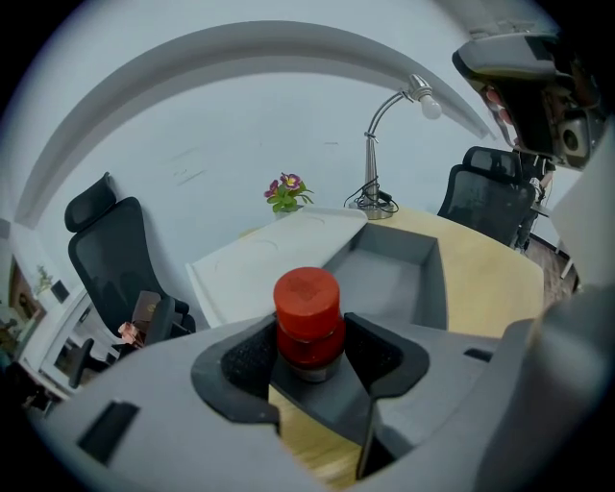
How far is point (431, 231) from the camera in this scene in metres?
0.36

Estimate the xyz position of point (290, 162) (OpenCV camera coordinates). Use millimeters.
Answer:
(-78, -358, 583)

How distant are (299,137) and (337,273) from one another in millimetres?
602

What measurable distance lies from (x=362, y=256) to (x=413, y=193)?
0.99m

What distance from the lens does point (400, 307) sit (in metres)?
0.17

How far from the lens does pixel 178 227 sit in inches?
20.65

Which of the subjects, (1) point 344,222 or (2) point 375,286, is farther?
(1) point 344,222

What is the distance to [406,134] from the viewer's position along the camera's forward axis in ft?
2.18

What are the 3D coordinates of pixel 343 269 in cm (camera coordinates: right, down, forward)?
(5.9, 4.2, 23.8)

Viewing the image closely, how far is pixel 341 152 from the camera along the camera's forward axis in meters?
0.63

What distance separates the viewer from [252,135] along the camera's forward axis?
482mm

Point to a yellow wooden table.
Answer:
(495, 280)

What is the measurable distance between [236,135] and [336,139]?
1.453 ft

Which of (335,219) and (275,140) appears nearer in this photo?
(335,219)

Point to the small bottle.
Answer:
(307, 307)

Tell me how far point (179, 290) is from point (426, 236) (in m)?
1.06

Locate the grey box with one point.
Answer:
[430,285]

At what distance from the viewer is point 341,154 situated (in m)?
0.64

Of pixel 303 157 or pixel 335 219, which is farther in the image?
pixel 303 157

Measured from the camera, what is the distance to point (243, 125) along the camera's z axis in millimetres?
451
